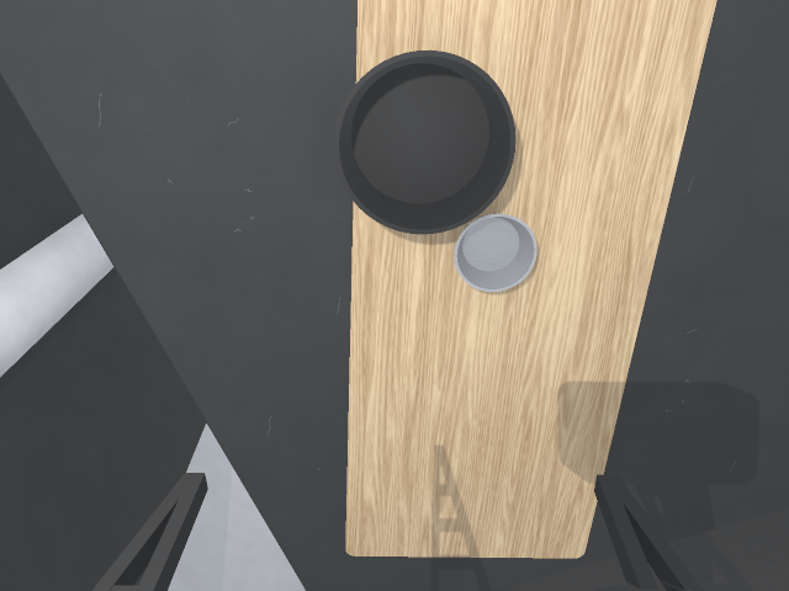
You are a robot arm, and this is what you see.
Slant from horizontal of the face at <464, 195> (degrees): 79°
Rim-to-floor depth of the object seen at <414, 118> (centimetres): 3.5cm
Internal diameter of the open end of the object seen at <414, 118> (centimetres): 9.8cm
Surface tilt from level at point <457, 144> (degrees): 0°
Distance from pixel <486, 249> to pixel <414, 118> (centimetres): 10.1cm
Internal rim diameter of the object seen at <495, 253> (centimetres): 5.1cm
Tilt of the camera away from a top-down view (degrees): 24°
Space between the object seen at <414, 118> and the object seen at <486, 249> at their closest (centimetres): 1.3cm
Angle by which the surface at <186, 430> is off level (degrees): 90°
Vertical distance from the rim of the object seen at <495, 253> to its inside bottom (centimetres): 1.8cm
